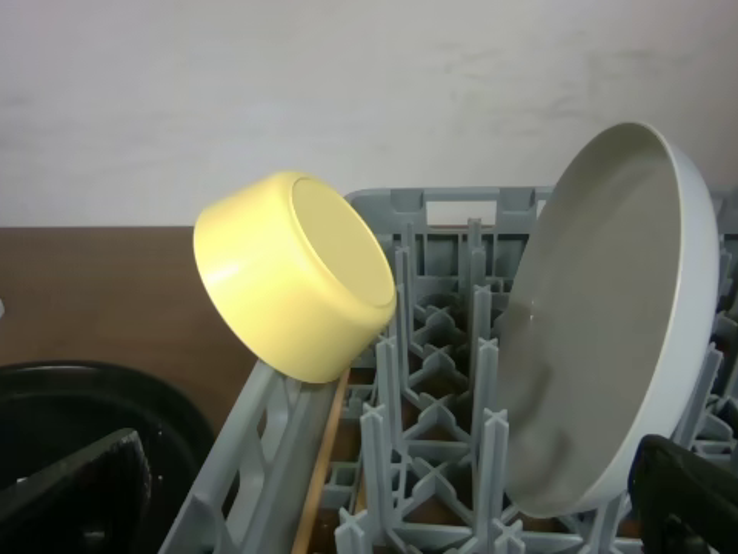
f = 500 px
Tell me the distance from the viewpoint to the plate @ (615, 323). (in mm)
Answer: About 232 mm
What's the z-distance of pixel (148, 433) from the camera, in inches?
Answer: About 13.4 in
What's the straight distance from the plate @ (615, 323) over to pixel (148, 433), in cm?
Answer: About 29.9 cm
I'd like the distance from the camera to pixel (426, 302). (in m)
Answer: About 0.439 m
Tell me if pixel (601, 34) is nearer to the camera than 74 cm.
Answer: Yep
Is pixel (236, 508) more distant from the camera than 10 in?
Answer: Nope
